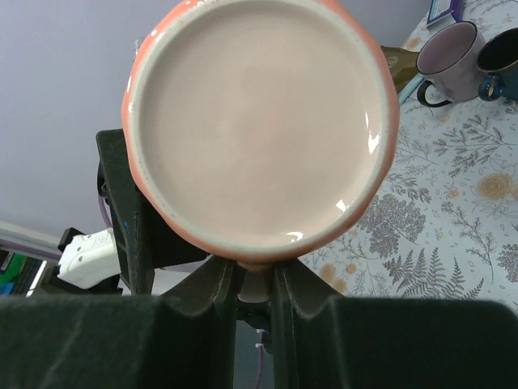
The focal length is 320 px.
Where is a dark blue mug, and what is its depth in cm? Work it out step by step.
Location: (497, 60)
Endpoints: (497, 36), (497, 98)
Span in pixels = 98 - 36 = 62 px
Physical span ≈ 8.2 cm
Depth = focal length × physical span / span in pixels = 320 × 8.2 / 62 = 42.3 cm
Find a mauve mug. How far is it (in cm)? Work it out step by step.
Location: (447, 60)
Endpoints: (451, 25), (451, 102)
Span in pixels = 102 - 25 = 77 px
Physical span ≈ 11.4 cm
Depth = focal length × physical span / span in pixels = 320 × 11.4 / 77 = 47.4 cm
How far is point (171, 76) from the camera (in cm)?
8.1
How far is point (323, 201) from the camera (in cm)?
8.8
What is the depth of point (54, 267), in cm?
44.2
